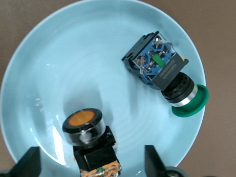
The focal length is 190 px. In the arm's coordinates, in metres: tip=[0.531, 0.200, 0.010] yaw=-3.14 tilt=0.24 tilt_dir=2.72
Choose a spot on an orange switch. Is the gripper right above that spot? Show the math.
Orange switch: pixel (92, 147)
Going straight down, the gripper lands at: (93, 150)
Gap right in the image: about -0.002 m
Gap up in the image: about 0.006 m
Image right, in the arm's axes = (cos(yaw), sin(yaw)) = (cos(-3.14), sin(-3.14)) = (-1.000, -0.002)
Image up, in the arm's axes = (-sin(yaw), cos(yaw)) = (0.002, -1.000)
Move = gap right * image right + gap up * image up = -0.002 * (-1.000, -0.002) + 0.006 * (0.002, -1.000) = (0.002, -0.006) m
Goal = tip + move = (0.531, 0.200) + (0.002, -0.006) = (0.533, 0.194) m
Length of the move = sqrt(0.002^2 + (-0.006)^2) = 0.006 m
Lined up (within 0.02 m)? 0.006 < 0.02, so yes
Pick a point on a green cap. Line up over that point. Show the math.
Green cap: pixel (192, 103)
Going straight down, the gripper lands at: (93, 150)
Gap right in the image: about 0.091 m
Gap up in the image: about 0.037 m
Image right, in the arm's axes = (cos(yaw), sin(yaw)) = (cos(-3.14), sin(-3.14)) = (-1.000, -0.002)
Image up, in the arm's axes = (-sin(yaw), cos(yaw)) = (0.002, -1.000)
Move = gap right * image right + gap up * image up = 0.091 * (-1.000, -0.002) + 0.037 * (0.002, -1.000) = (-0.091, -0.037) m
Goal = tip + move = (0.531, 0.200) + (-0.091, -0.037) = (0.440, 0.163) m
Length of the move = sqrt((-0.091)^2 + (-0.037)^2) = 0.098 m
Lined up before moving (within 0.02 m)? 0.098 >= 0.02, so no
